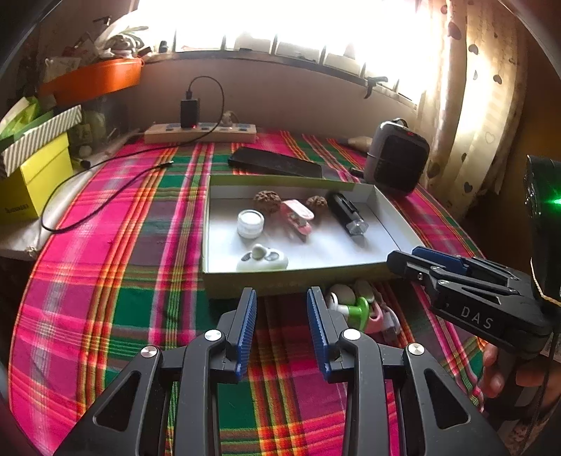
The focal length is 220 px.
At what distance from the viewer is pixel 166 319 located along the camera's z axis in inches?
5.75

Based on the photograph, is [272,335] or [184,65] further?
[184,65]

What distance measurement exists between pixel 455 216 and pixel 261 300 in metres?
1.05

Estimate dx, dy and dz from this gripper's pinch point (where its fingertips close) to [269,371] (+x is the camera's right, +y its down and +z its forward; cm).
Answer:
(-0.8, 6.1, 0.4)

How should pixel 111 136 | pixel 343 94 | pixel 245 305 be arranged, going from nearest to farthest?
pixel 245 305, pixel 111 136, pixel 343 94

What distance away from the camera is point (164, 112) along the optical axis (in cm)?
45.9

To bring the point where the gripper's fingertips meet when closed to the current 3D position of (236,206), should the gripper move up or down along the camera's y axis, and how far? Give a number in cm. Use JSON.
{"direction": "up", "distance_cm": 7.4}

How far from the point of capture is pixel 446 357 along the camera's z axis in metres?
0.15

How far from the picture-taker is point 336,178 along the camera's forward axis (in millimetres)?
377

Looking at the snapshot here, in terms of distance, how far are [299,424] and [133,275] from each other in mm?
185

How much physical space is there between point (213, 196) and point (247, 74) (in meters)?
0.43

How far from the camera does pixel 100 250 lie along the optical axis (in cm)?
17.2

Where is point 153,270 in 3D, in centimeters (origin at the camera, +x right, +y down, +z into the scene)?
(-11.8, 3.0, 17.4)

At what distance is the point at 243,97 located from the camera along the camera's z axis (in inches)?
19.23

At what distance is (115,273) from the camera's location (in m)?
0.16

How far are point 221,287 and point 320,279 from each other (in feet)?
0.26

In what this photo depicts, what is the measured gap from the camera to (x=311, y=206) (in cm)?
25.7

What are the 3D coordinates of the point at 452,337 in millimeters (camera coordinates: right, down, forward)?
(197, 113, 169)

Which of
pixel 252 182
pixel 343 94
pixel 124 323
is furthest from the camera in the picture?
pixel 343 94

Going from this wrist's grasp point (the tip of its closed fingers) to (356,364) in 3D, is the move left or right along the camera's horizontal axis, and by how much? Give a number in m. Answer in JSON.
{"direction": "right", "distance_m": 0.026}

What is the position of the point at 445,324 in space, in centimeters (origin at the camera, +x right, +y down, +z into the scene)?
(19.2, 10.0, 18.1)

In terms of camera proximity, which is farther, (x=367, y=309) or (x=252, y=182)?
(x=252, y=182)

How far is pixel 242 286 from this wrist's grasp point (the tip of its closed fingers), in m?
0.04

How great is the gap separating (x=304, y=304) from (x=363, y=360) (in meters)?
0.12

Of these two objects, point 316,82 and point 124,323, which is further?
point 316,82

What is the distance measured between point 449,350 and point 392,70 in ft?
2.50

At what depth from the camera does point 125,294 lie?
0.492ft
